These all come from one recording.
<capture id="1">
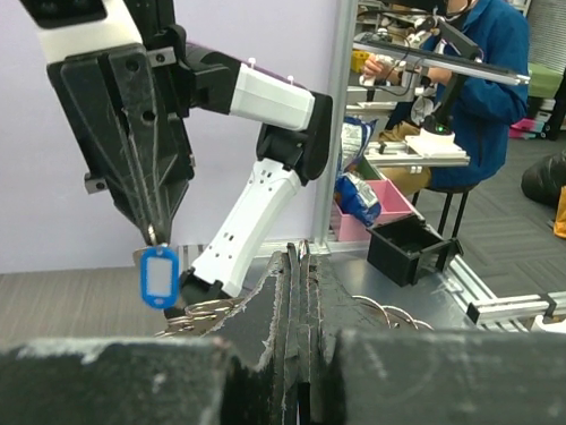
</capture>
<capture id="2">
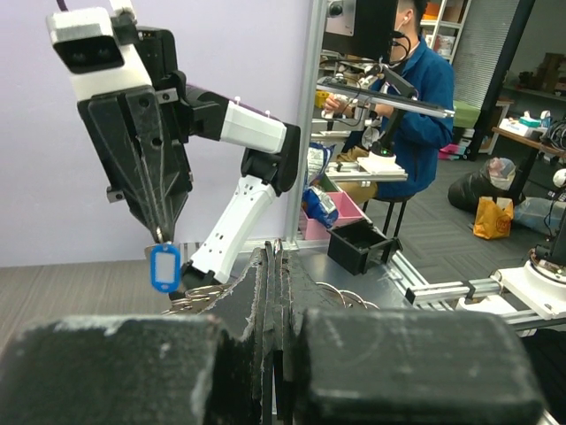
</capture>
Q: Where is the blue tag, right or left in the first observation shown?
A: left
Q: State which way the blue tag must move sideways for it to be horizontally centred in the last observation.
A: right
